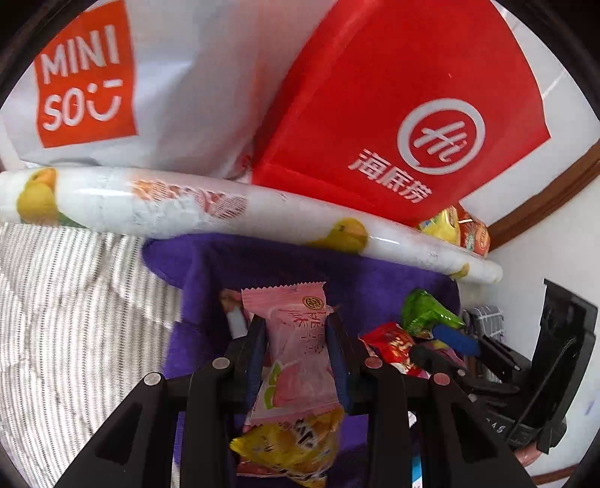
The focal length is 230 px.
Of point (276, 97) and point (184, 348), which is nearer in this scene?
point (184, 348)

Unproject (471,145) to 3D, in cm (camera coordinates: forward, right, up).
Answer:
(13.9, 15.4, 10.1)

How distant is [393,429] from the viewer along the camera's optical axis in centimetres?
4.5

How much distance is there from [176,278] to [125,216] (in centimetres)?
5.6

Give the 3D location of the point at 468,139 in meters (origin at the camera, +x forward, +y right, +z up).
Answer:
(0.134, 0.147, 0.103)

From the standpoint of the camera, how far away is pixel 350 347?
87mm

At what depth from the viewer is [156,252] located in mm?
148

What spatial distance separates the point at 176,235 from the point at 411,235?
214 millimetres

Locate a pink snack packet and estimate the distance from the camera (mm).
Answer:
[300, 360], 95 mm

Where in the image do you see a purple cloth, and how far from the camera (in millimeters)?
(224, 270), 153 millimeters

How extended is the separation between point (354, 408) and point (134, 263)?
175 mm

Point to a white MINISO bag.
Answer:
(86,75)

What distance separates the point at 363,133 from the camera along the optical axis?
148 millimetres

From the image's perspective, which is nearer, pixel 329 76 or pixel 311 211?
pixel 329 76

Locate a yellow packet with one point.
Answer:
[293,446]

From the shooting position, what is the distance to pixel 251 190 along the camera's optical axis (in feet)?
0.481

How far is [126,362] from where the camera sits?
119 millimetres

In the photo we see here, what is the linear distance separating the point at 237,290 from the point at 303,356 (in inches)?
3.21

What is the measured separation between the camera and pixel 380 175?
0.191 m

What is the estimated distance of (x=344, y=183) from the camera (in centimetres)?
20.4

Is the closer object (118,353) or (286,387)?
(286,387)
